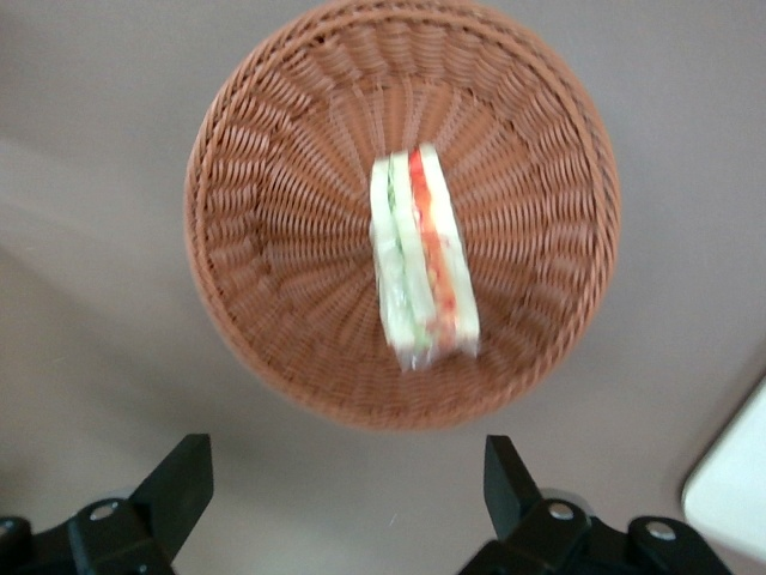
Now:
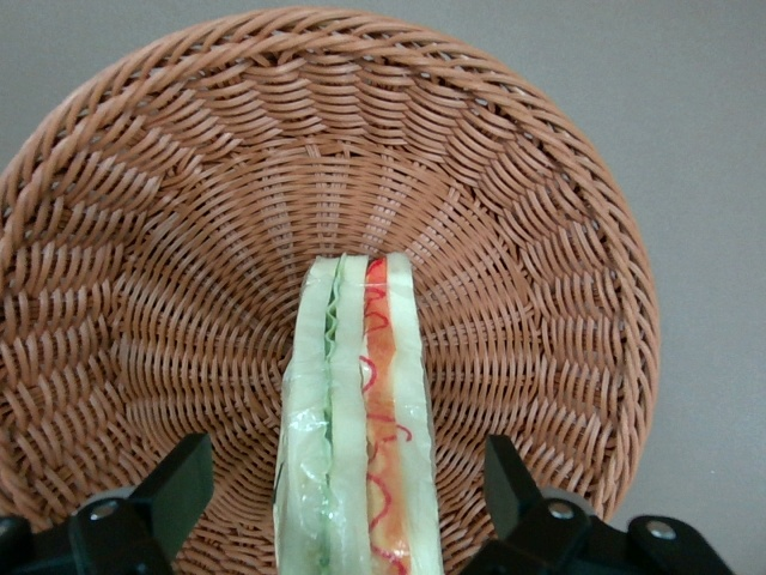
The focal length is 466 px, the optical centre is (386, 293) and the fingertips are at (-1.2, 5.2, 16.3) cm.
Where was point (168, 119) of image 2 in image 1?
[268, 95]
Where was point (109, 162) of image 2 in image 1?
[241, 131]
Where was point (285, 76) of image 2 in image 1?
[330, 48]
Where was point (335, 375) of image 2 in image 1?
[398, 221]
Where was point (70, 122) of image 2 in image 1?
[219, 111]
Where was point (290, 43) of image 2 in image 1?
[329, 27]
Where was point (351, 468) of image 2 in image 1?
[415, 260]
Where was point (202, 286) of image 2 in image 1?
[308, 199]
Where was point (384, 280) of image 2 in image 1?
[420, 163]
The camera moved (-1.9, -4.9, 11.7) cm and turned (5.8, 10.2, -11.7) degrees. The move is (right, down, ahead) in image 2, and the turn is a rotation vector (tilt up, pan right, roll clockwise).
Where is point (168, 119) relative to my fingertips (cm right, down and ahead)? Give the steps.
Match in image 1: (268, 95)
Lens distortion: small
Without the rotation = (268, 95) rotated by (-5.8, -10.2, 11.7) degrees = (222, 111)
Disparity in x = 222 - 168 = 54 px
Pixels from centre = 222 - 386 = -164 px
Depth = (focal length * move right - pixels from centre * move ahead) / disparity = (466 * (-1.9) - (-164) * 11.7) / 54 = (-885.4 - (-1918.8)) / 54 = 1033.4 / 54 = 19.1 cm
Right of the camera = (x - centre x) * depth / focal length = (168 - 386) * 19.1 / 466 = -8.9 cm
Down from the camera = (y - centre y) * depth / focal length = (119 - 293) * 19.1 / 466 = -7.1 cm
From the fingertips = (right, down, depth) - fingertips = (-8.9, -7.1, 19.1) - (-1.2, 5.2, 16.3) = (-7.7, -12.3, 2.8) cm
Would closing now pinch that exact spot? no
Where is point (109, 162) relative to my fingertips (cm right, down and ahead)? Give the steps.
Match in image 1: (241, 131)
Lens distortion: small
Without the rotation = (241, 131) rotated by (-5.8, -10.2, 11.7) degrees = (185, 138)
Disparity in x = 185 - 109 = 76 px
Pixels from centre = 185 - 386 = -201 px
Depth = (focal length * move right - pixels from centre * move ahead) / disparity = (466 * (-1.9) - (-201) * 11.7) / 76 = (-885.4 - (-2351.7)) / 76 = 1466.3 / 76 = 19.3 cm
Right of the camera = (x - centre x) * depth / focal length = (109 - 386) * 19.3 / 466 = -11.5 cm
Down from the camera = (y - centre y) * depth / focal length = (162 - 293) * 19.3 / 466 = -5.4 cm
From the fingertips = (right, down, depth) - fingertips = (-11.5, -5.4, 19.3) - (-1.2, 5.2, 16.3) = (-10.3, -10.6, 3.0) cm
Would closing now pinch that exact spot? no
